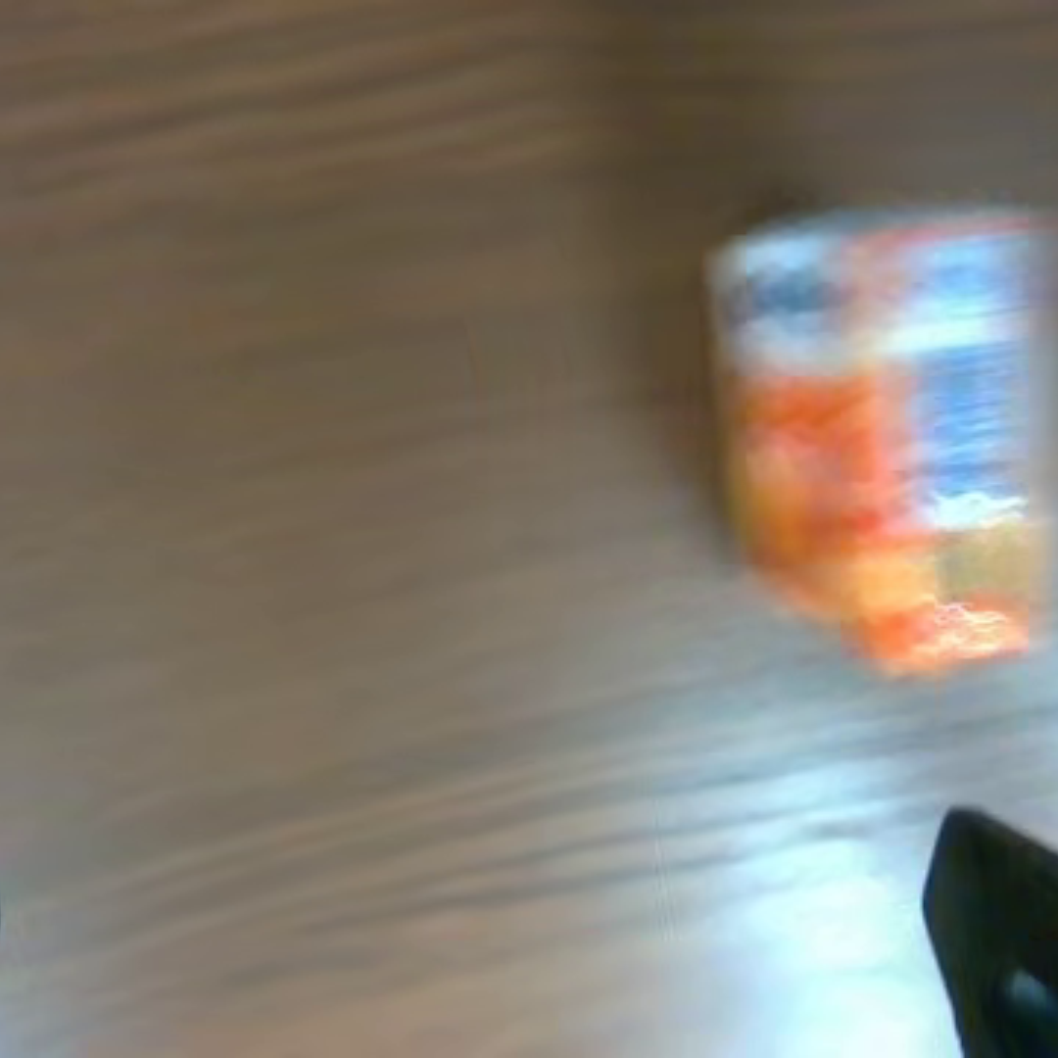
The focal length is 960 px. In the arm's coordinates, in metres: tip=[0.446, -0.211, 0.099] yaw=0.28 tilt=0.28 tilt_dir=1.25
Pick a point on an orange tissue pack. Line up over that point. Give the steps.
Orange tissue pack: at (880, 304)
Going straight down, the gripper lands at: (381, 580)
Offset right in the picture ≈ 0.076 m
Offset up in the picture ≈ 0.056 m
Picture right, in the arm's axes = (cos(yaw), sin(yaw)) = (cos(0.28), sin(0.28)) = (0.961, 0.276)
Picture up, in the arm's axes = (-sin(yaw), cos(yaw)) = (-0.276, 0.961)
Move = offset right × picture right + offset up × picture up = 0.076 × (0.961, 0.276) + 0.056 × (-0.276, 0.961) = (0.058, 0.075) m
Target = tip + move = (0.446, -0.211) + (0.058, 0.075) = (0.504, -0.136) m
Distance to move = √(0.058² + 0.075²) = 0.095 m
Lined up to begin with (within 0.02 m)? 0.095 ≥ 0.02, so no
